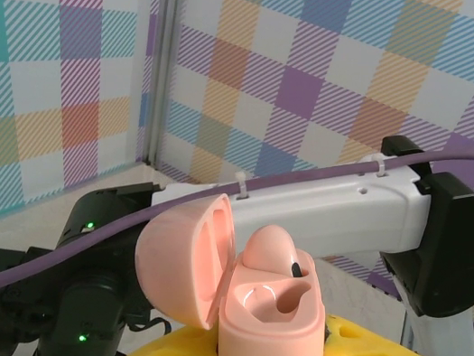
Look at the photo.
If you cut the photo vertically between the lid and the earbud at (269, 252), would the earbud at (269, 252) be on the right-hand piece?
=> yes
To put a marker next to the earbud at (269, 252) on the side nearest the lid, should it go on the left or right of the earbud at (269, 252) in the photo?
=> left
